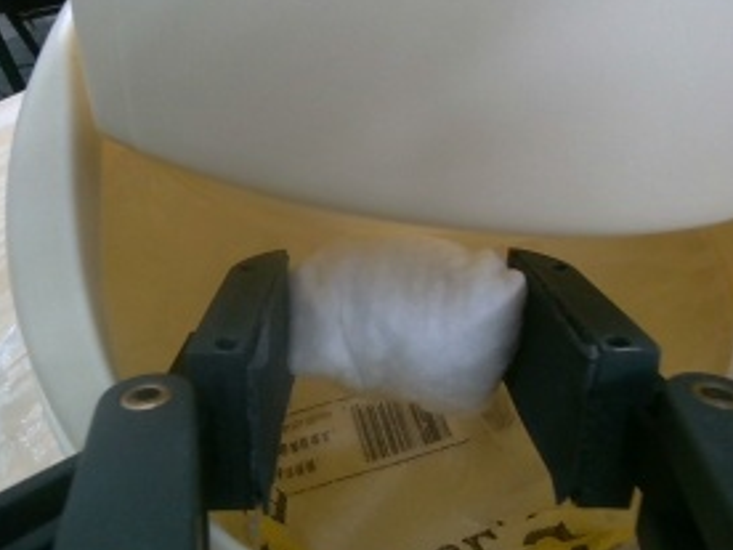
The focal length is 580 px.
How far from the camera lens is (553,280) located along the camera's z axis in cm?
9.2

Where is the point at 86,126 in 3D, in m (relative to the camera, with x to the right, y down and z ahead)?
(-0.036, -0.019, 0.073)

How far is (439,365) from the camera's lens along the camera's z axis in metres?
0.093

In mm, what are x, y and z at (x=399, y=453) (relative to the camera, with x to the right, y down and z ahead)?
(12, 66, 216)

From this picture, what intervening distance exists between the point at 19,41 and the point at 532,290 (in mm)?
1330

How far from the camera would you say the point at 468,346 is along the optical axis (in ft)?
0.302

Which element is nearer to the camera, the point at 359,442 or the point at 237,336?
the point at 237,336

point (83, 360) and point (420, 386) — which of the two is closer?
point (83, 360)

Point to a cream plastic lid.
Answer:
(471, 73)

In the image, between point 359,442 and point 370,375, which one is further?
point 359,442

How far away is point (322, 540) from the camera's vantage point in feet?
0.654

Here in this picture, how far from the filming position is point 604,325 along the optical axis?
0.255ft

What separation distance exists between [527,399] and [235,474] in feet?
0.152

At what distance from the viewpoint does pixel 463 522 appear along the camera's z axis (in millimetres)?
204

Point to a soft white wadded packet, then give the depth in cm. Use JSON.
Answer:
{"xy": [405, 322], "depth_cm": 9.3}

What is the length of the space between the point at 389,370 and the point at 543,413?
2.4 cm

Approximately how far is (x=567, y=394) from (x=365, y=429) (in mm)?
150

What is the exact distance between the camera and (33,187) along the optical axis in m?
0.072

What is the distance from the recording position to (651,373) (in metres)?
0.073
